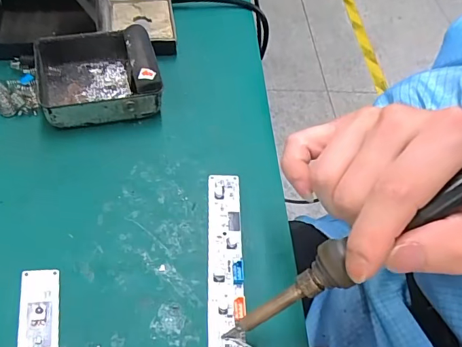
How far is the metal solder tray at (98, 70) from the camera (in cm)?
33.0
